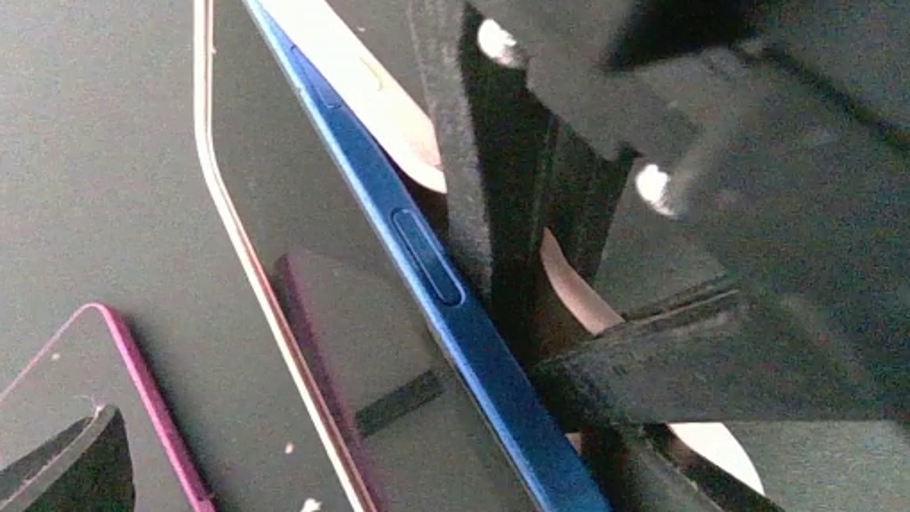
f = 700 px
[INFO] the magenta phone @ column 75, row 376 horizontal side vs hand: Left.
[INFO] the magenta phone @ column 75, row 376 forward separation from the jaw tips along the tool axis: 12.5 cm.
